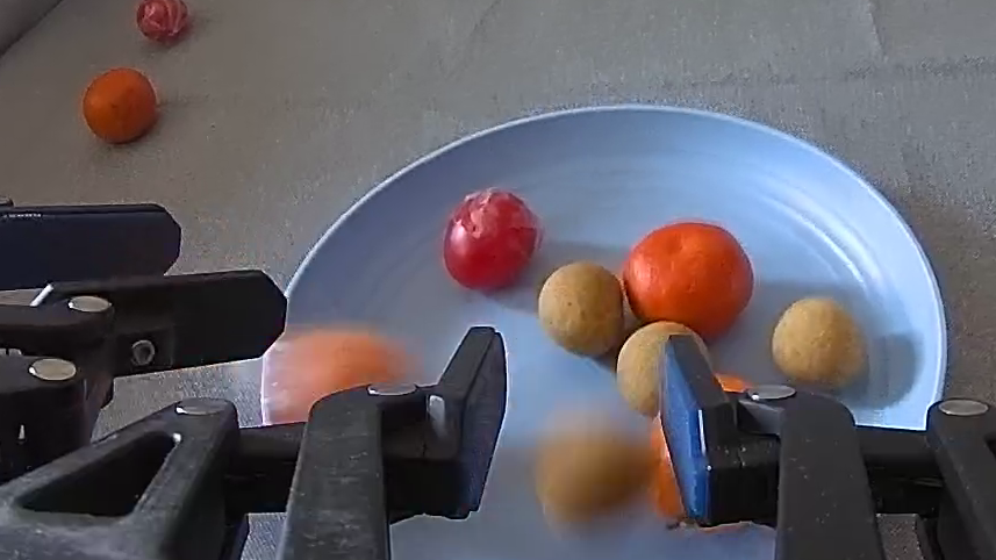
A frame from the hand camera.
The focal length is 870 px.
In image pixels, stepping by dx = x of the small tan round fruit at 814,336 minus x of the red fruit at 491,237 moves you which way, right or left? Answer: right
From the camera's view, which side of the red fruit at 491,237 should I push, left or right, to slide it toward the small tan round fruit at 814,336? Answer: left
